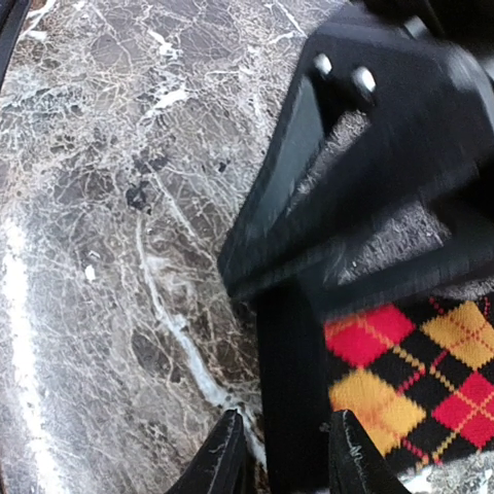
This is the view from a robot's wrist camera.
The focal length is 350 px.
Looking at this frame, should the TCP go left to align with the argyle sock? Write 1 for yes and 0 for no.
0

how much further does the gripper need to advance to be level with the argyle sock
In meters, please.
approximately 0.033 m

